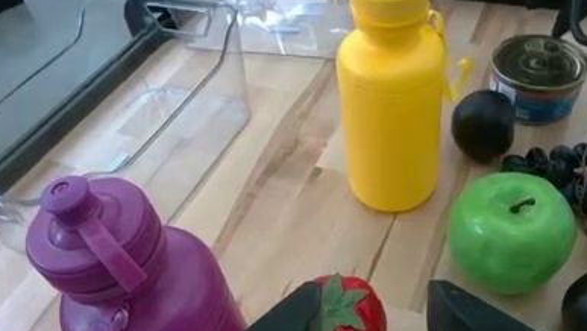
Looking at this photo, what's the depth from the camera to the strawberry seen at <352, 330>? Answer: 26.5 cm from the camera.
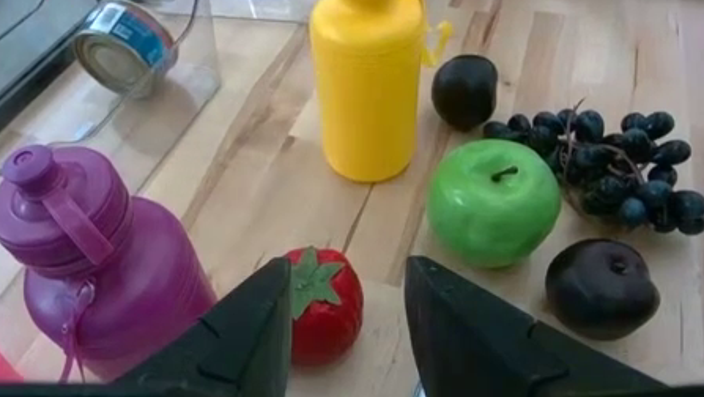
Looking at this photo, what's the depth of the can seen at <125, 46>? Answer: 41.4 cm from the camera.
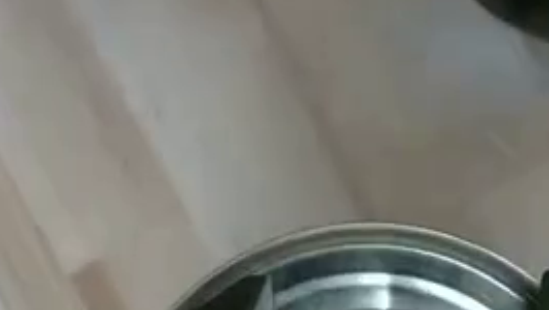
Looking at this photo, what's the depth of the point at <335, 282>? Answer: 10.6 cm from the camera.
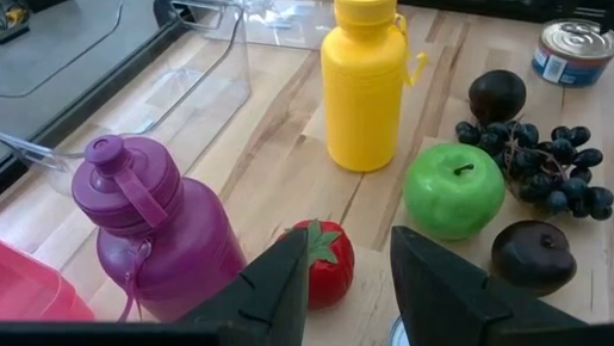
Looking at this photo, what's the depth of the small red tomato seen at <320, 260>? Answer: 27.5 cm from the camera.
